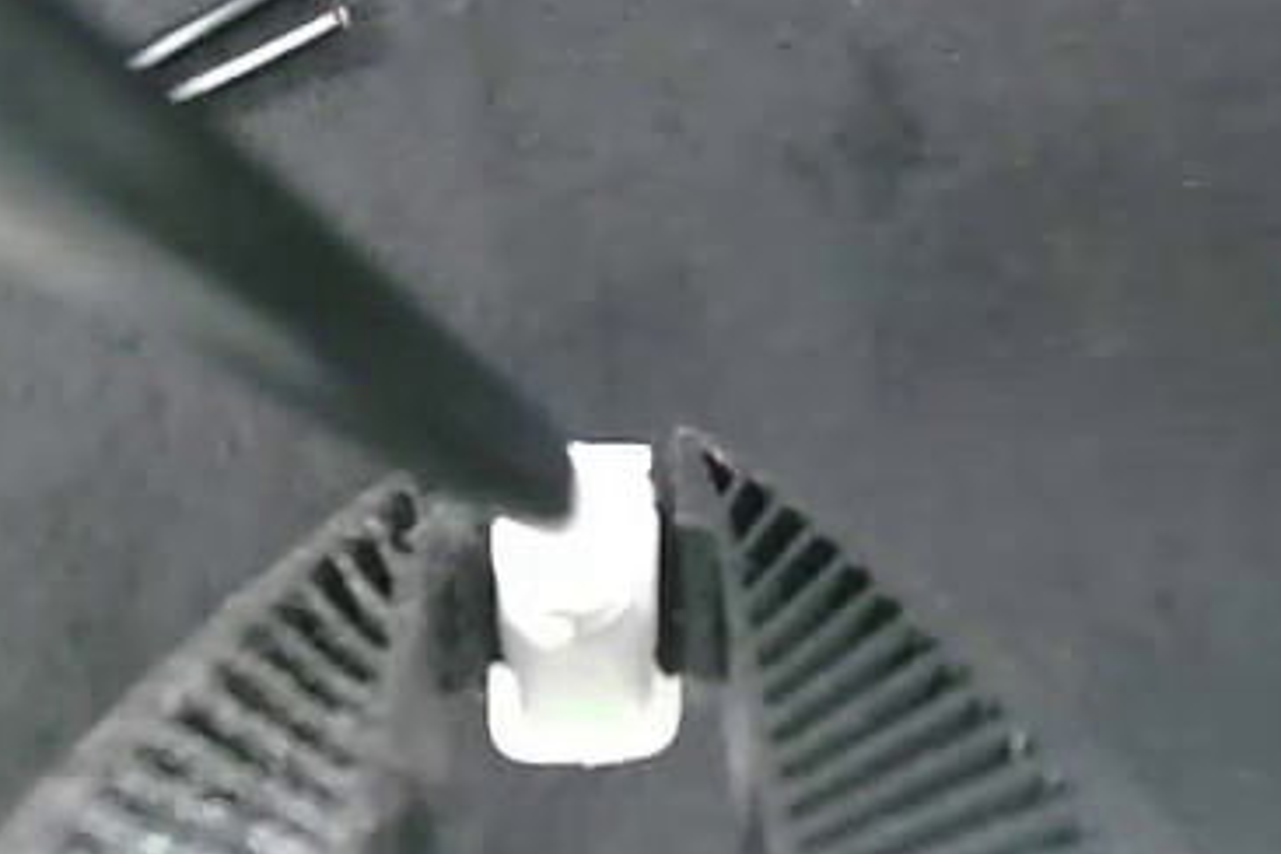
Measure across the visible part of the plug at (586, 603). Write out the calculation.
Real span ≈ 1.2 cm
Opposite edges: (498, 603), (656, 603)
Span in pixels = 656 - 498 = 158 px
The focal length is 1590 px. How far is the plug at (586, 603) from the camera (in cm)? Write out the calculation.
Distance from the camera = focal length × real span / span in pixels = 1590 × 1.2 / 158 = 12.1 cm
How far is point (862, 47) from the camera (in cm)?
20.3
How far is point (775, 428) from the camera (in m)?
0.197
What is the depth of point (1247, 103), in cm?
19.6
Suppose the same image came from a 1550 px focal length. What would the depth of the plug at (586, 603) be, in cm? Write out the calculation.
Distance from the camera = focal length × real span / span in pixels = 1550 × 1.2 / 158 = 11.8 cm
